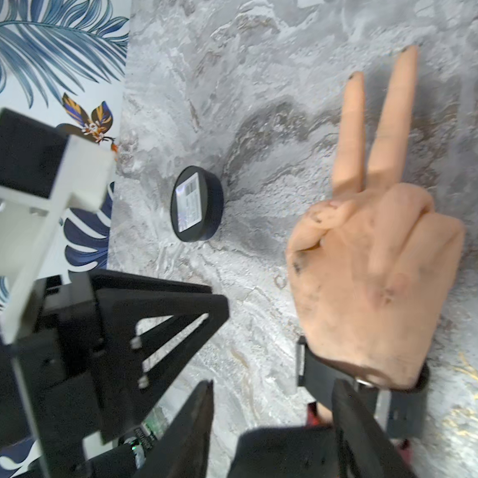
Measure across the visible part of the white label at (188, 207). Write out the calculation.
Physical size ≈ 5.2 cm
Edges: (186, 180), (190, 226)
Apparent size = √((190 - 186)² + (226 - 180)²) = 46 px
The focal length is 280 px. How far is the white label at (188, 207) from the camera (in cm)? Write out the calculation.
Distance from the camera = focal length × physical size / apparent size = 280 × 5.2 / 46 = 31.7 cm
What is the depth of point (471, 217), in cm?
15.6
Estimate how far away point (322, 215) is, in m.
0.147
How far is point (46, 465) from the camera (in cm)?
12.2
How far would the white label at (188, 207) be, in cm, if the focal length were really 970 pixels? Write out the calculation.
Distance from the camera = focal length × physical size / apparent size = 970 × 5.2 / 46 = 109.7 cm
